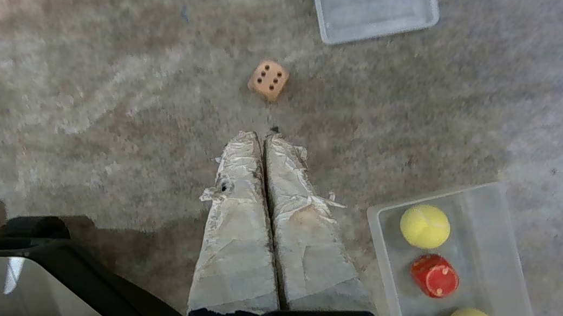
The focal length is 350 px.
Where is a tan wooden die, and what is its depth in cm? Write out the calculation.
Position in the image: (269, 77)
Endpoints: (260, 94), (279, 64)
Apparent span = √((279 − 260)² + (94 − 64)²) = 36 px
Real span ≈ 5.2 cm
Depth = focal length × real span / apparent span = 350 × 5.2 / 36 = 50.6 cm
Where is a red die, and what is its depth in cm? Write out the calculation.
Position in the image: (435, 276)
Endpoints: (419, 287), (450, 264)
Apparent span = √((450 − 419)² + (287 − 264)²) = 39 px
Real span ≈ 5.4 cm
Depth = focal length × real span / apparent span = 350 × 5.4 / 39 = 48.5 cm
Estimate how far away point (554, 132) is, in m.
0.536
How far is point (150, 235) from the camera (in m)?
0.579
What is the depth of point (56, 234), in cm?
52.8
